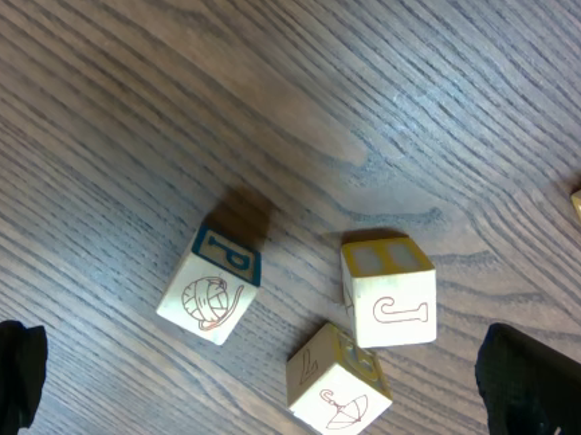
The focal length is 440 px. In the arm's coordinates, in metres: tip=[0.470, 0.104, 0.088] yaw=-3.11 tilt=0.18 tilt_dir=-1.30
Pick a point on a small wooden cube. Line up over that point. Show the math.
Small wooden cube: pixel (211, 289)
Spot straight below the gripper: (251, 212)
Offset right in the image ≈ -0.014 m
Offset up in the image ≈ -0.020 m
Image right, in the arm's axes = (cos(yaw), sin(yaw)) = (cos(-3.11), sin(-3.11)) = (-1.000, -0.032)
Image up, in the arm's axes = (-sin(yaw), cos(yaw)) = (0.032, -1.000)
Move = offset right · image right + offset up · image up = -0.014 · (-1.000, -0.032) + (-0.020) · (0.032, -1.000) = (0.013, 0.020) m
New position = tip + move = (0.470, 0.104) + (0.013, 0.020) = (0.483, 0.124) m
Length of the move = √(0.013² + 0.020²) = 0.024 m
Already lined up (within 0.02 m)? 0.024 ≥ 0.02, so no
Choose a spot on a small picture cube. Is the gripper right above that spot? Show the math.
Small picture cube: pixel (387, 267)
Spot straight below the gripper: (251, 212)
Offset right in the image ≈ 0.051 m
Offset up in the image ≈ -0.012 m
Image right, in the arm's axes = (cos(yaw), sin(yaw)) = (cos(-3.11), sin(-3.11)) = (-1.000, -0.032)
Image up, in the arm's axes = (-sin(yaw), cos(yaw)) = (0.032, -1.000)
Move = offset right · image right + offset up · image up = 0.051 · (-1.000, -0.032) + (-0.012) · (0.032, -1.000) = (-0.051, 0.010) m
New position = tip + move = (0.470, 0.104) + (-0.051, 0.010) = (0.419, 0.114) m
Length of the move = √((-0.051)² + 0.010²) = 0.052 m
Lined up (within 0.02 m)? 0.052 ≥ 0.02, so no
